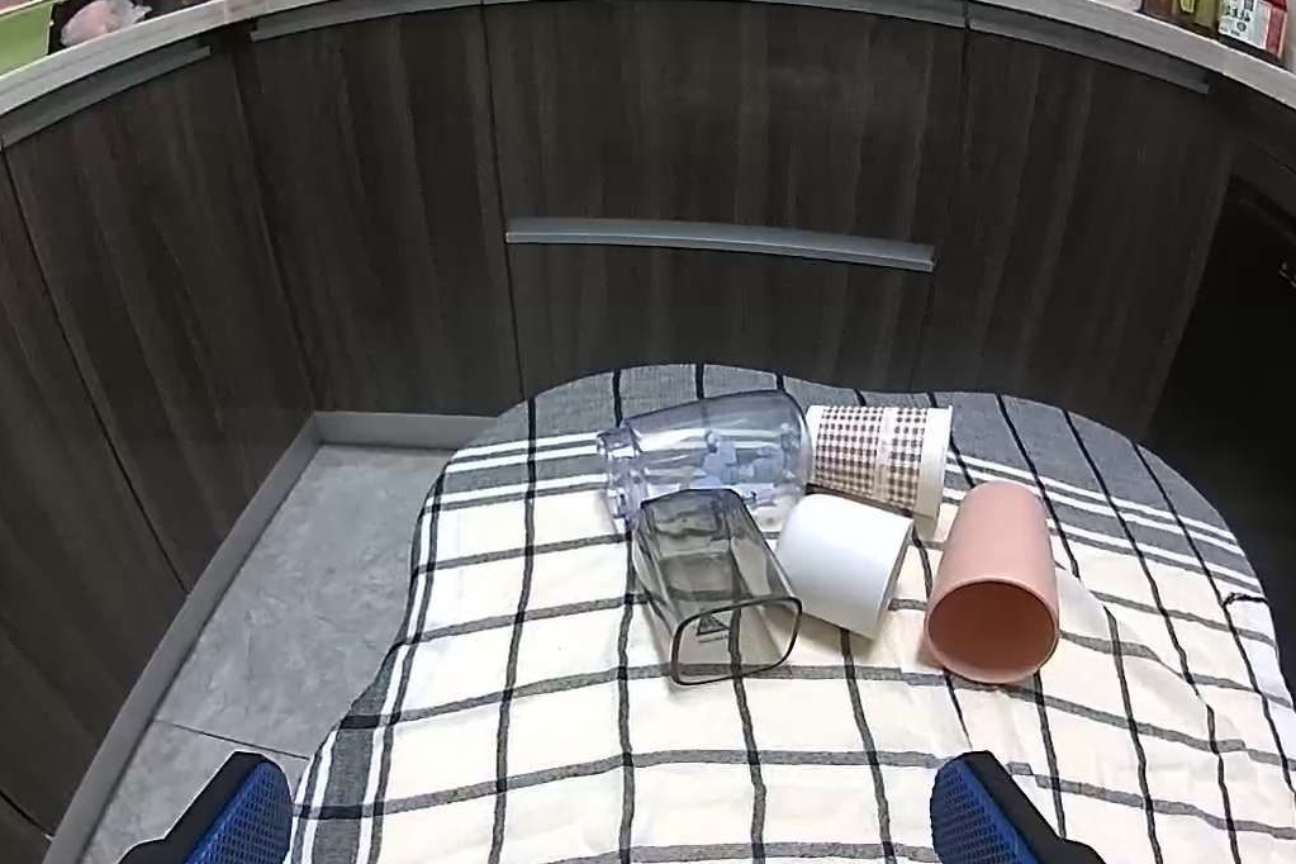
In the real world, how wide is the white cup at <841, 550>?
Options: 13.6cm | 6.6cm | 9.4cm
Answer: 6.6cm
